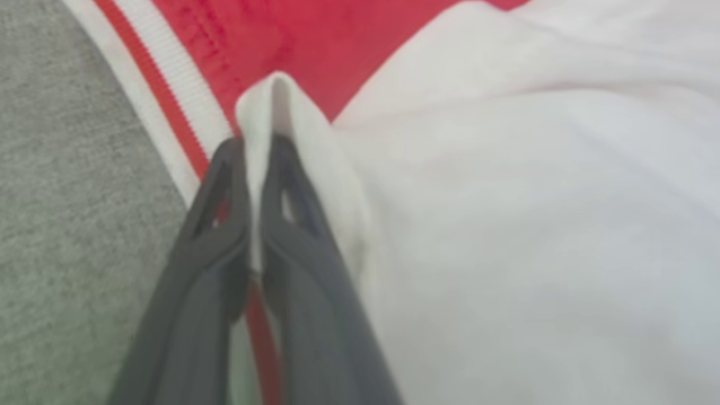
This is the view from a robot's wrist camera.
depth order pixel (543, 6) vs pixel (17, 47) - farther:
Pixel (543, 6)
further back: pixel (558, 157) or pixel (25, 315):
Pixel (558, 157)
pixel (281, 88) camera range:
0.100 m
pixel (12, 212) distance from lens:
0.091 m
pixel (237, 79) depth estimate:
0.106 m
pixel (25, 315) ↔ pixel (237, 79) distance:
0.056 m
